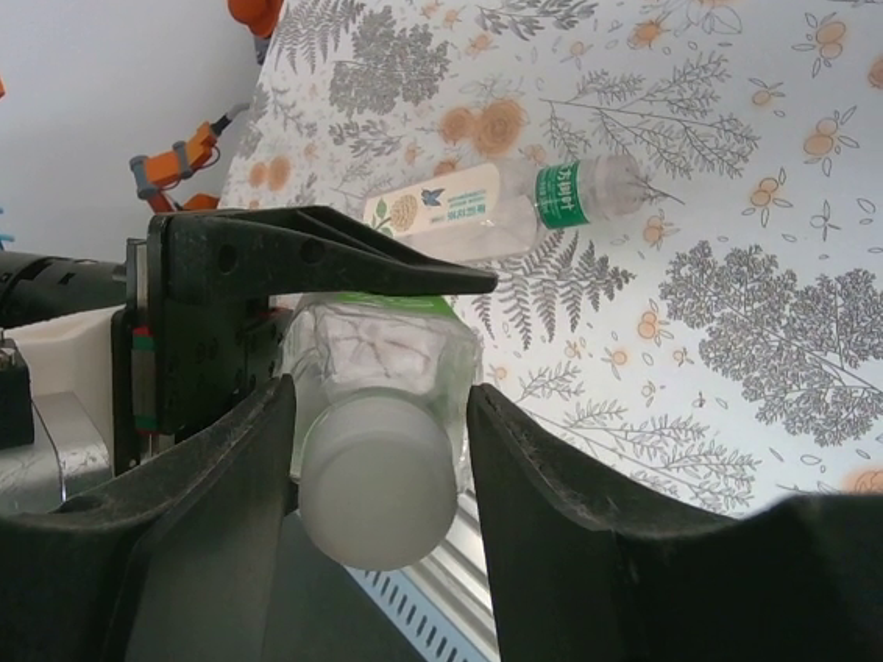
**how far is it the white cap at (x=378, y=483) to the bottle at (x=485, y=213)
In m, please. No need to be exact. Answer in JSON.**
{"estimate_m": 0.30}

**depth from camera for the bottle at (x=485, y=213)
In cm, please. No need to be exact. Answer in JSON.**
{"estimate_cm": 40}

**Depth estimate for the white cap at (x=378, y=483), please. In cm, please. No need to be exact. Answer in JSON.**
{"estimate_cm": 12}

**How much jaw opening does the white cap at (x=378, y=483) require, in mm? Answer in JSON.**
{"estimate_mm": 31}

